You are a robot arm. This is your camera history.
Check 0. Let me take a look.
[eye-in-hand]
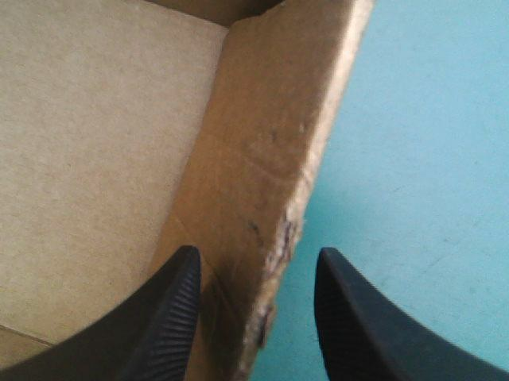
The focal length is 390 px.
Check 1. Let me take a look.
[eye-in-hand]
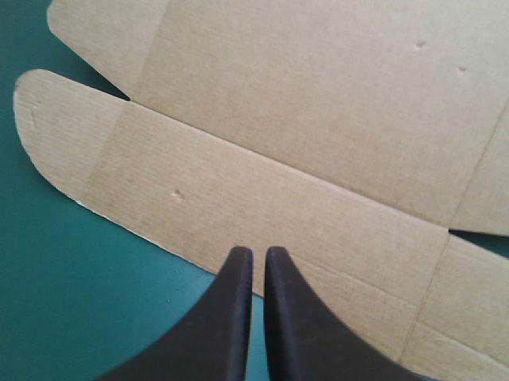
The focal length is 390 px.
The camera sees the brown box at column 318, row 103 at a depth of three hundred twenty-seven millimetres.
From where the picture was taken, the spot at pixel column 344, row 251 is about two hundred ninety-four millimetres away.
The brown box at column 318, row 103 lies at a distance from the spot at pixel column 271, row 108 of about thirty-nine millimetres.
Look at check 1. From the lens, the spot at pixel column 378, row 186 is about three hundred nine millimetres away.
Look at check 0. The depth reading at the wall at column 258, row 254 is one hundred one millimetres.
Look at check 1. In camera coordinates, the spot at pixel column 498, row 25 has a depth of three hundred eighteen millimetres.
